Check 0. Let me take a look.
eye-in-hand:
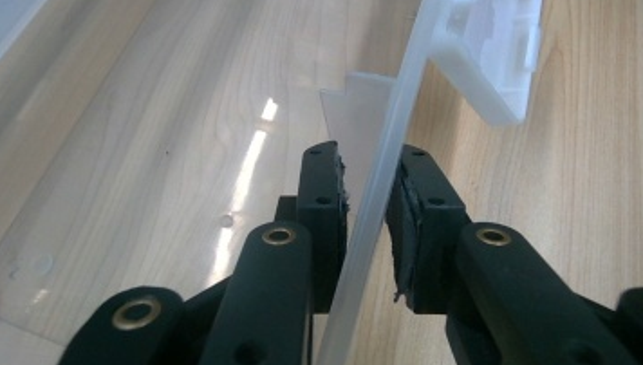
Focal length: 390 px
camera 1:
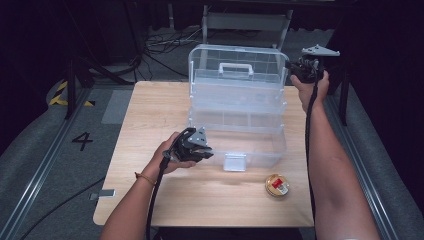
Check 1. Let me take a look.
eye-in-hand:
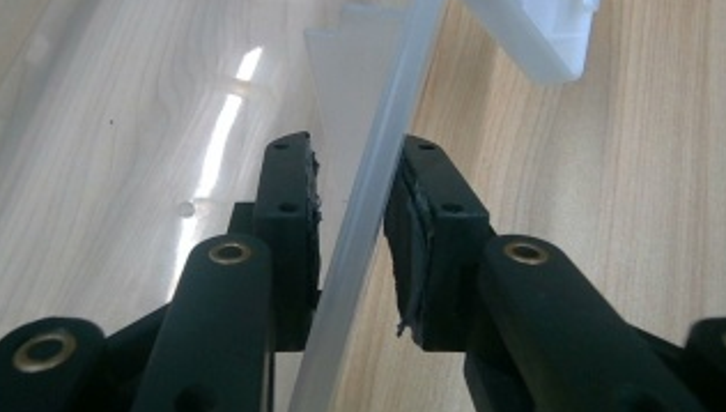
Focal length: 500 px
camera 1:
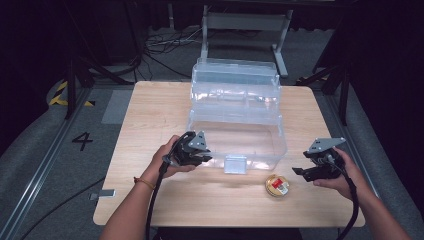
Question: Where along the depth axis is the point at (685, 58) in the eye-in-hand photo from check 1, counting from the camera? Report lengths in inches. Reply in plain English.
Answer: The camera is 7.7 in from the point at (685, 58) in the eye-in-hand photo from check 1.

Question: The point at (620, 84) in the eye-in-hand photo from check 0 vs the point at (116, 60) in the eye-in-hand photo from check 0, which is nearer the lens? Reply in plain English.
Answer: The point at (620, 84) in the eye-in-hand photo from check 0, it seems.

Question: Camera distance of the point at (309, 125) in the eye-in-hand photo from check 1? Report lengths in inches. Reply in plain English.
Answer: 7.4 in.

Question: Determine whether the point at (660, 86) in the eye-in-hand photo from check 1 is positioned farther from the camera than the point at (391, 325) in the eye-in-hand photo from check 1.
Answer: yes

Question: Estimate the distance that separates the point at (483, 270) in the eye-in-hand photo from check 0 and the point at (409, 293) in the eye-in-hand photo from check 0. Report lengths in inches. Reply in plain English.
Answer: I'd say 1.0 in.

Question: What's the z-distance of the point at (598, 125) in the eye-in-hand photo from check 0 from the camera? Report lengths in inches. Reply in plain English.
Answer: Roughly 7.2 in.

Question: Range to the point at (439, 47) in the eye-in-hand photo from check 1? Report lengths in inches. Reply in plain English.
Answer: Estimated at 7.8 in.

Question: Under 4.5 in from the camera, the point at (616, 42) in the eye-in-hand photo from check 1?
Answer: no

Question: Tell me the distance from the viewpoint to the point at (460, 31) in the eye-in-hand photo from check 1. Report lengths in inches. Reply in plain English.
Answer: Depth: 7.9 in.

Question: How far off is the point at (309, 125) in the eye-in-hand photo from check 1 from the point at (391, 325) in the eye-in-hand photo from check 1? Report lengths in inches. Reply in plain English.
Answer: That's roughly 3.1 in.

